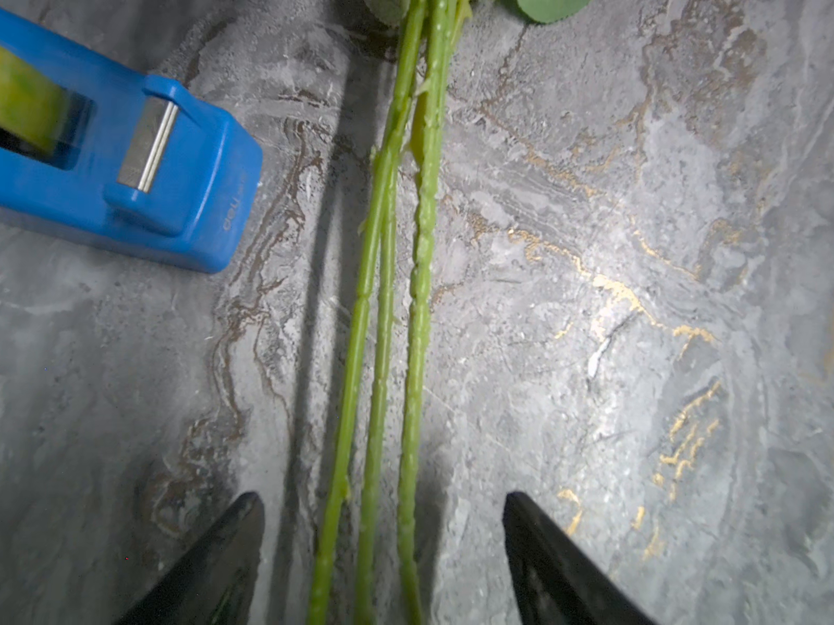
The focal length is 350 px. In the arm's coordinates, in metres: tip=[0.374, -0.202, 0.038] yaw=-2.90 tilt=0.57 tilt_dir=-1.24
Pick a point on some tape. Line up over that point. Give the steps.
Tape: pixel (7, 100)
Going straight down, the gripper lands at: (392, 463)
Offset right in the picture ~ -0.098 m
Offset up in the picture ~ 0.096 m
Picture right, in the arm's axes = (cos(yaw), sin(yaw)) = (cos(-2.90), sin(-2.90)) = (-0.971, -0.239)
Picture up, in the arm's axes = (-sin(yaw), cos(yaw)) = (0.239, -0.971)
Move = offset right * picture right + offset up * picture up = -0.098 * (-0.971, -0.239) + 0.096 * (0.239, -0.971) = (0.118, -0.070) m
New position = tip + move = (0.374, -0.202) + (0.118, -0.070) = (0.492, -0.272) m
Length of the move = sqrt(0.118**2 + (-0.070)**2) = 0.137 m
Lined up to begin with (within 0.02 m)? 0.137 >= 0.02, so no
